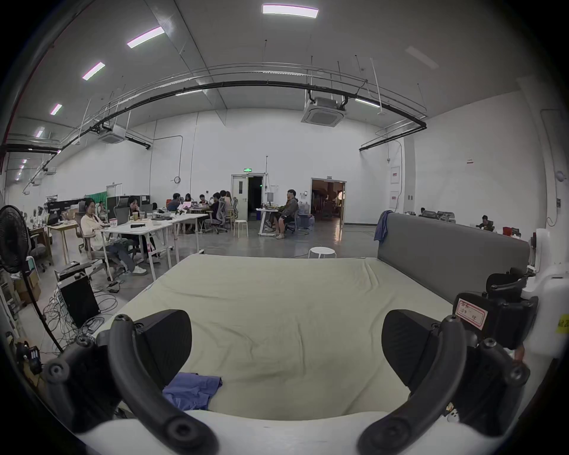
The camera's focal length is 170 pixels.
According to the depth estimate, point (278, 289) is 1.046 m from the camera.
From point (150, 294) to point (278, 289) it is 0.831 m.
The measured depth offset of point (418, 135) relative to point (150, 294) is 4.569 m.
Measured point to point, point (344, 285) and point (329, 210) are 7.188 m apart.
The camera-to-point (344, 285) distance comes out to 1.105 m.
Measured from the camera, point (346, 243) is 4.555 m away.
